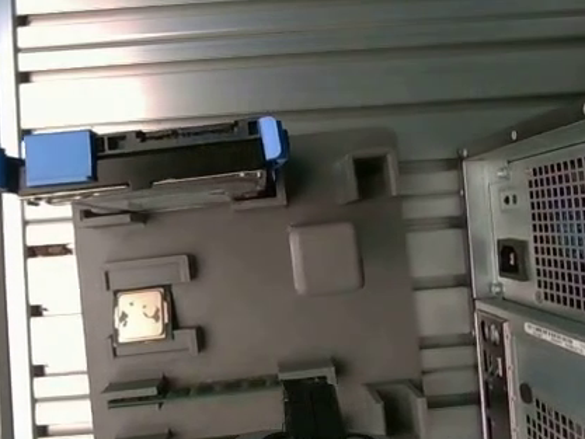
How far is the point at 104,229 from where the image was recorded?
1.199 feet

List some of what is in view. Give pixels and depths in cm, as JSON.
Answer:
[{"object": "square chip", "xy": [143, 313], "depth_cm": 35.4}, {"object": "disk", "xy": [149, 160], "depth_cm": 21.8}, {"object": "grey fixture plate", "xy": [241, 341], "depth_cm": 36.6}]

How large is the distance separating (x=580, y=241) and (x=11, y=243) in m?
0.340

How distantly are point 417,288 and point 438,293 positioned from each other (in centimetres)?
1.4

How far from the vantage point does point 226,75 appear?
37.4cm

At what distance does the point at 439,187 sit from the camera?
381 millimetres

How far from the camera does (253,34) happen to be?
0.375m

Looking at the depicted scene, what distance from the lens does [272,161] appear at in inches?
8.61

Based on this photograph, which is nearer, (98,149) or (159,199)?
(98,149)

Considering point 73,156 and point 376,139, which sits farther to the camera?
point 376,139

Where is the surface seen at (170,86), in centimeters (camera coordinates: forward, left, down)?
(37.2, 8.3, -9.1)

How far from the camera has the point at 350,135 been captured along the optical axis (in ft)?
1.225

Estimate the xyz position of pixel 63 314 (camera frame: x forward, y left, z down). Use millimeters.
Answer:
(369, 154, 64)

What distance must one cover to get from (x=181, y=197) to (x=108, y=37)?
6.37 inches

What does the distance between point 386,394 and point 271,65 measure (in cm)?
23.1

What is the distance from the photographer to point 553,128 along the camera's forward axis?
10.10 inches

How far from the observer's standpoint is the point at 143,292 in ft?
1.173

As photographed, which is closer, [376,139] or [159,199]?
[159,199]
